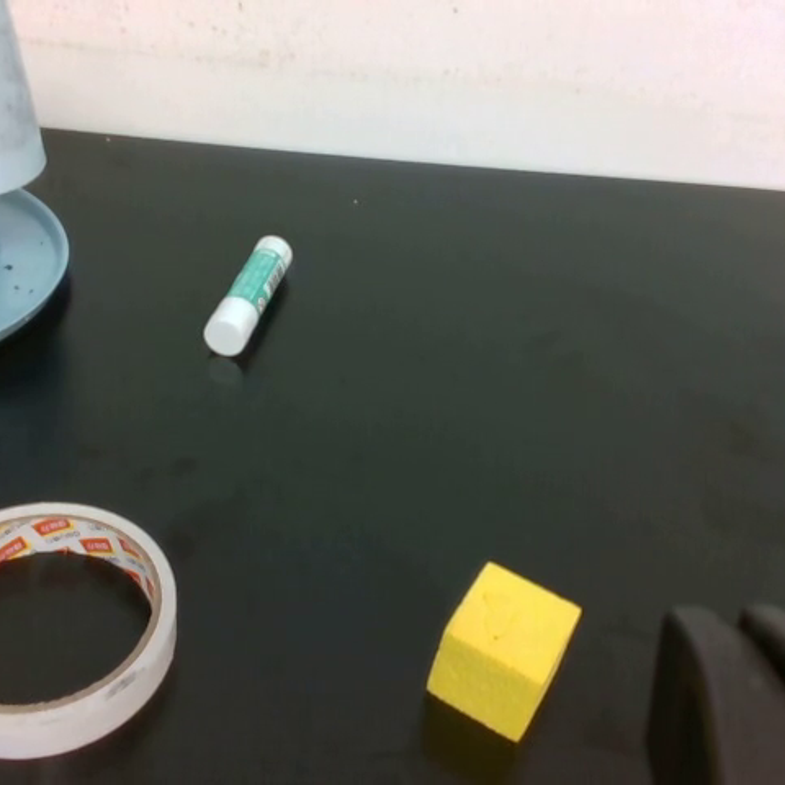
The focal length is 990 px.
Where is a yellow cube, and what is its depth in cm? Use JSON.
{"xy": [502, 650], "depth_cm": 31.7}
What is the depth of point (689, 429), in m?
0.47
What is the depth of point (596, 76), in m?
0.63
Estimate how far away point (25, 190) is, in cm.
54.4
